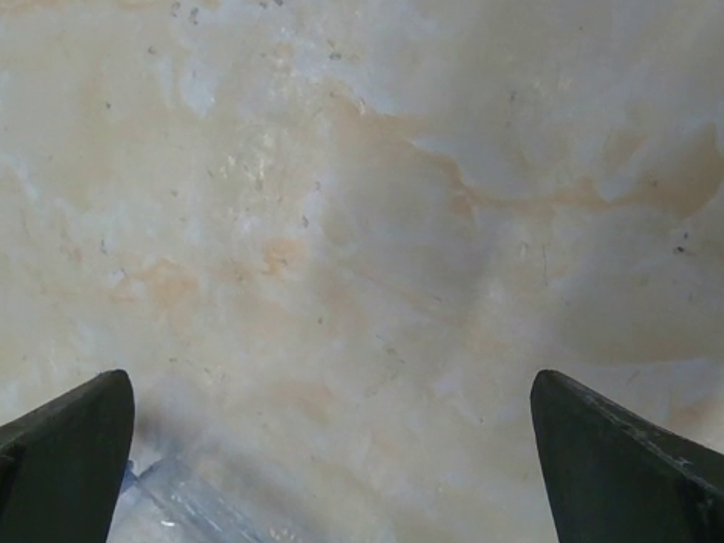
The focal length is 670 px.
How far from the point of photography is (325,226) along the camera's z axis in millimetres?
193

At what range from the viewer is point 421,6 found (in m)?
0.165

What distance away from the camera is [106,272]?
235mm

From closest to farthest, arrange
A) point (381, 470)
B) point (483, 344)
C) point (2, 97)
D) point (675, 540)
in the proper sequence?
point (675, 540), point (483, 344), point (381, 470), point (2, 97)

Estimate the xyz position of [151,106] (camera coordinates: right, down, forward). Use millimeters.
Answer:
(-66, -51, 207)

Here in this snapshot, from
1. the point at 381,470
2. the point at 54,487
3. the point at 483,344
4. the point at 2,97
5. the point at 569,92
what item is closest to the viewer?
the point at 54,487

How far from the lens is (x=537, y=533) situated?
0.192 meters

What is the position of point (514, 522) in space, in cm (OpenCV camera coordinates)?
(4.5, 7.4, 19.4)

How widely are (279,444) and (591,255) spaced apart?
0.397 ft

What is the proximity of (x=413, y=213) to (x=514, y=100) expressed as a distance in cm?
3.9

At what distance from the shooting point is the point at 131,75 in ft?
0.679

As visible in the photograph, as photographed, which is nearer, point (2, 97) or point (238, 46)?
point (238, 46)

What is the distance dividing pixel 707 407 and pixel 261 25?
0.153 meters

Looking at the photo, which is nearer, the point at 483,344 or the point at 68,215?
the point at 483,344

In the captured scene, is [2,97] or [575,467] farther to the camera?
[2,97]

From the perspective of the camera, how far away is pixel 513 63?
0.160 meters

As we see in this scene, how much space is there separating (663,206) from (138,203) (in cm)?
15.8

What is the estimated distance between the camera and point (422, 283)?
0.608 ft

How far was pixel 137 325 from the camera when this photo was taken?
23.7 centimetres

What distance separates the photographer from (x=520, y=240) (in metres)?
0.171

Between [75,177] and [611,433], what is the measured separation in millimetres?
195

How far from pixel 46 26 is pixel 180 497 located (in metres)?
0.175

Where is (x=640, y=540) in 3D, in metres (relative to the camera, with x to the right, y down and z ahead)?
(0.040, 0.039, 0.095)
